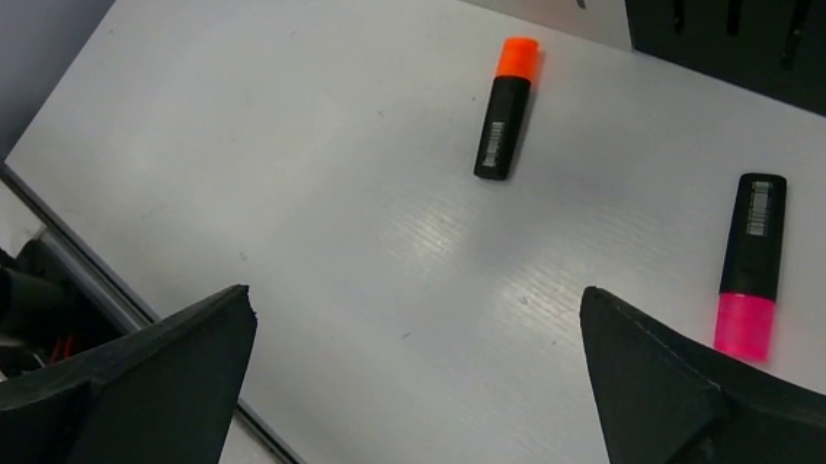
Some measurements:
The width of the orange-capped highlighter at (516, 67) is 1.0 inches.
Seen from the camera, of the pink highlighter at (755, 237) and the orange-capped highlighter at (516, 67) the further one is the orange-capped highlighter.
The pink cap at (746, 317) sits 11.6 inches from the camera.
